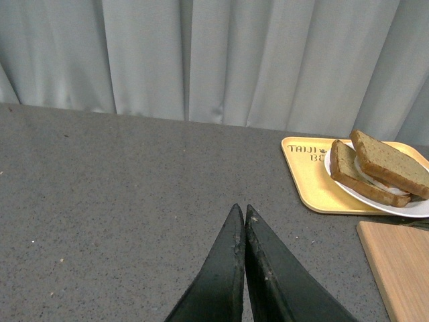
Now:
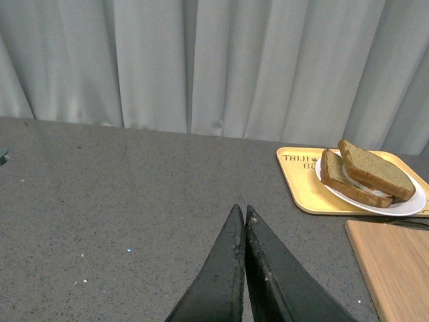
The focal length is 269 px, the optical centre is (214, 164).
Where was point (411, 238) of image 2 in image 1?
out of view
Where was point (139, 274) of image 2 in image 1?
[125, 283]
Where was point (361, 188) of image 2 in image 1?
[376, 185]
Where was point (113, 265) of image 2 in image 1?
[95, 273]
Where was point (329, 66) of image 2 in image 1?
[342, 47]
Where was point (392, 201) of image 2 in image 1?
[410, 199]
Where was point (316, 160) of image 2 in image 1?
[324, 152]
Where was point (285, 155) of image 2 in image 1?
[291, 146]
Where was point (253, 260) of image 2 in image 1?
on the gripper
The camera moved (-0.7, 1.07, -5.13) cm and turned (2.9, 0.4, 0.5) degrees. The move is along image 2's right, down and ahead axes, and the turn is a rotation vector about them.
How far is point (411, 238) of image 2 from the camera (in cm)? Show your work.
Same point in image 1: out of view, so can't triangulate
Depth ≈ 43.9 cm
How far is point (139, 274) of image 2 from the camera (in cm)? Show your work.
Same point in image 1: (125, 283)
Lens distortion: small
Without the rotation = (125, 283) rotated by (-2.9, -0.4, -0.5) degrees = (122, 301)
Shift in y = 301 − 274 = 27 px
Pixels from centre = 301 − 164 = 137 px
Depth = (focal length × move down − pixels from centre × move ahead) ÷ shift = (269 × 1.07 − 137 × (-5.13)) ÷ 27 = (287.83 − (-702.81)) ÷ 27 = 990.64 ÷ 27 = 36.7 cm
